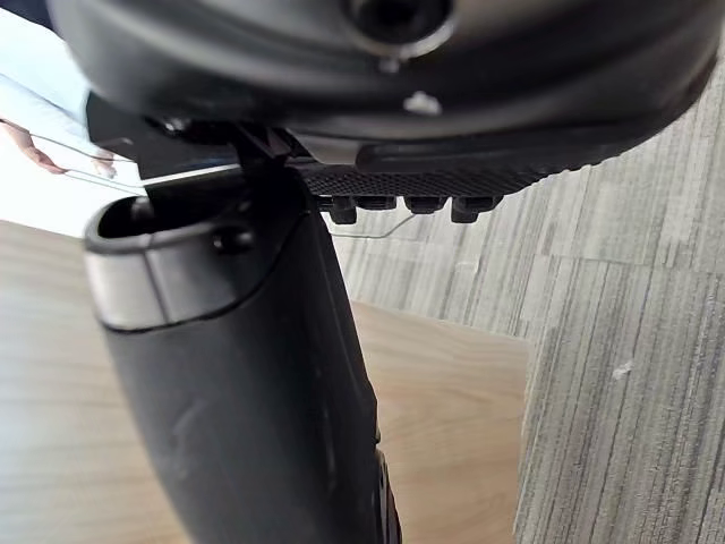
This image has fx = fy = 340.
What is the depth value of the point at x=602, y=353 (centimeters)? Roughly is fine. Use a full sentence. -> The z-distance from the camera to the point at x=602, y=353 is 59 cm.
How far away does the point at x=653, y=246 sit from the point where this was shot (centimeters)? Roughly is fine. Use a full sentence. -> The distance from the camera to the point at x=653, y=246 is 56 cm.
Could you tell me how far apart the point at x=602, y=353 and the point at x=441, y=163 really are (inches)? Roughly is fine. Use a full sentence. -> The Euclidean distance from the point at x=602, y=353 to the point at x=441, y=163 measures 26 in.
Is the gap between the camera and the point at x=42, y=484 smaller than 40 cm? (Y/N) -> Y
